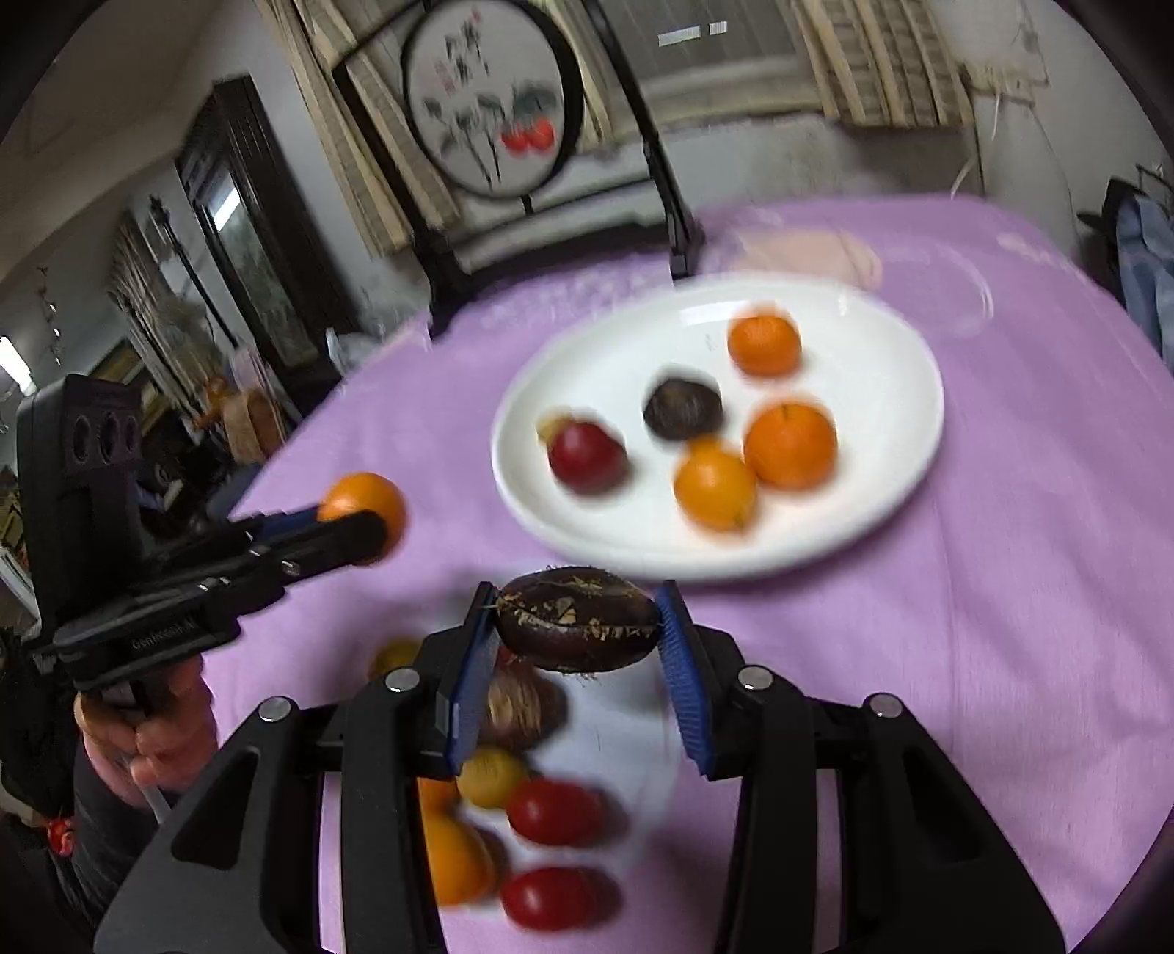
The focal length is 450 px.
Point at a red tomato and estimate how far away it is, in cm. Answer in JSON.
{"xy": [588, 456], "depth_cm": 21.7}
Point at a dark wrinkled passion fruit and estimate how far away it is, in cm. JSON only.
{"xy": [578, 618], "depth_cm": 10.4}
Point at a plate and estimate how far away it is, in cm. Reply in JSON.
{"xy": [903, 441], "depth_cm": 17.2}
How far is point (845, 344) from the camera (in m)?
0.243
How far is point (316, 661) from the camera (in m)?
0.233
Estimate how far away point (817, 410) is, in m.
0.177
